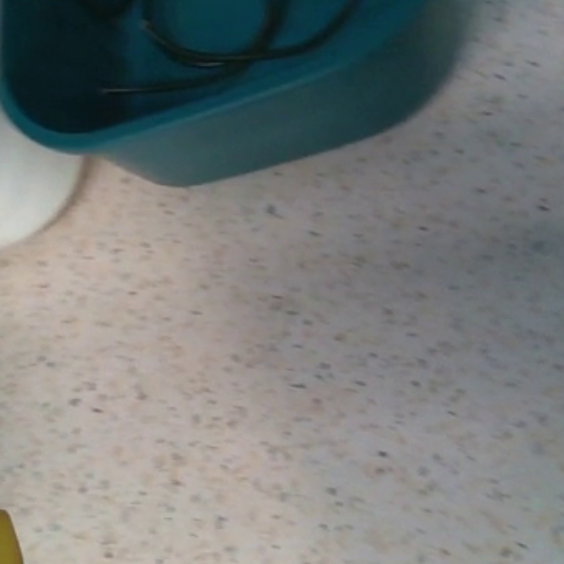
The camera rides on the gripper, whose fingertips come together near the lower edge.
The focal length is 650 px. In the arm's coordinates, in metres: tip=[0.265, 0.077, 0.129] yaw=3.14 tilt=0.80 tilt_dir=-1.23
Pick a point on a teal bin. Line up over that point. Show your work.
Teal bin: at (80, 47)
Where the gripper would land: (465, 512)
Gap right in the picture ≈ -0.136 m
Gap up in the picture ≈ 0.180 m
Picture right, in the arm's axes = (cos(yaw), sin(yaw)) = (cos(3.14), sin(3.14)) = (-1.000, 0.002)
Picture up, in the arm's axes = (-sin(yaw), cos(yaw)) = (-0.002, -1.000)
Move = gap right × picture right + gap up × picture up = -0.136 × (-1.000, 0.002) + 0.180 × (-0.002, -1.000) = (0.136, -0.180) m
Goal = tip + move = (0.265, 0.077) + (0.136, -0.180) = (0.401, -0.103) m
Length of the move = √(0.136² + (-0.180)²) = 0.226 m
Lined up already (within 0.02 m)? 0.226 ≥ 0.02, so no
